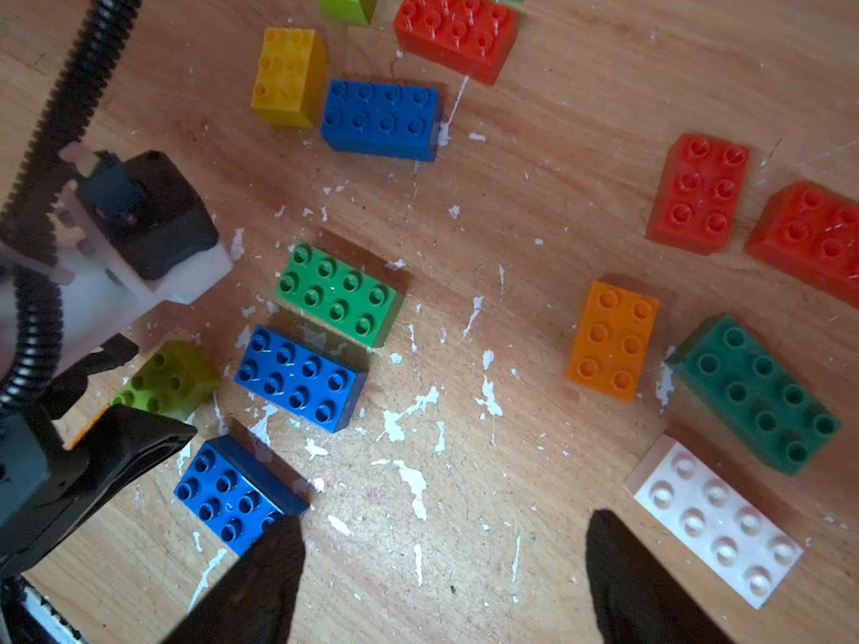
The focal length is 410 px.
Q: Report the depth value at the white brick at (713, 518).
A: Around 0.181 meters.
Q: To pick up the white brick at (713, 518), how wide is it across?
A: Around 0.032 meters.
Q: what is distance of the blue brick at (236, 493) to the camera
A: Around 0.218 meters.
